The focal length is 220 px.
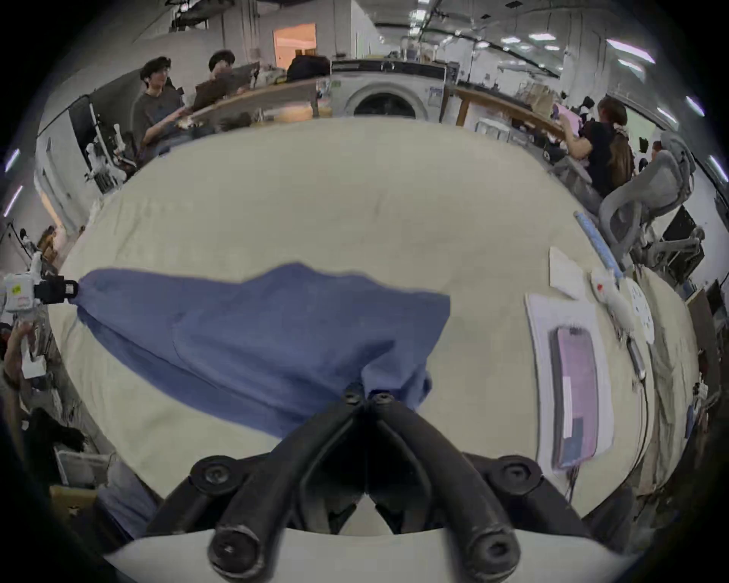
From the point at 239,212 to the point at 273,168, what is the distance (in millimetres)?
163

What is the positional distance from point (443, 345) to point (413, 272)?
0.290ft

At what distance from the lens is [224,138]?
25.74 inches

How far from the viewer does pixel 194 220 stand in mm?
299

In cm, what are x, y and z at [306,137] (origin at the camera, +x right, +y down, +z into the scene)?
(-17.3, -46.0, 52.2)

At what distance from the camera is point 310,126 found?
60.9 centimetres

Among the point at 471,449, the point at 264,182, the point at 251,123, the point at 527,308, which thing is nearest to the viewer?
the point at 471,449

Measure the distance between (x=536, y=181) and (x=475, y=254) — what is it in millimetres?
491

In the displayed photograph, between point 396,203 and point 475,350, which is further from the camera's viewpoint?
point 396,203

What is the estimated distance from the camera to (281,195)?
1.067ft

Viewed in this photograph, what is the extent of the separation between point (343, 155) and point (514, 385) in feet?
1.668

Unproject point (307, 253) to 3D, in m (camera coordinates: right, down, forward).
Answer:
(-0.068, -0.046, 0.251)

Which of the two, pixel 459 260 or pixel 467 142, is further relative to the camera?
pixel 467 142

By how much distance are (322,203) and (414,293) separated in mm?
201

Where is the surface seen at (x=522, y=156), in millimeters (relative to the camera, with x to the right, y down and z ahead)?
(609, -522, 576)

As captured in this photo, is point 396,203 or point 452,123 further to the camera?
point 452,123

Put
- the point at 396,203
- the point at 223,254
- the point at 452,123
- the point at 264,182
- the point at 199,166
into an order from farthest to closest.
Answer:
the point at 452,123 → the point at 199,166 → the point at 264,182 → the point at 396,203 → the point at 223,254

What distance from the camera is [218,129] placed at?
1013 millimetres

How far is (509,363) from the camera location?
179 millimetres

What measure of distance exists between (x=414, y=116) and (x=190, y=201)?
116.1 cm

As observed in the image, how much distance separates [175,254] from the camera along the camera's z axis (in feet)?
0.831

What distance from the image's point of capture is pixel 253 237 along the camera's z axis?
27.0 cm

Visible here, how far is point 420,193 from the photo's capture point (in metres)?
0.332
